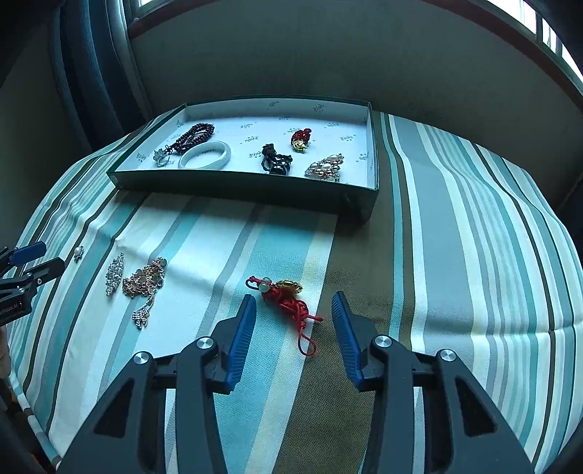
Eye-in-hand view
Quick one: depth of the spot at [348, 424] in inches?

About 3.8 inches

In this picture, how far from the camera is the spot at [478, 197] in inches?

About 7.9 inches

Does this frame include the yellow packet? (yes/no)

No

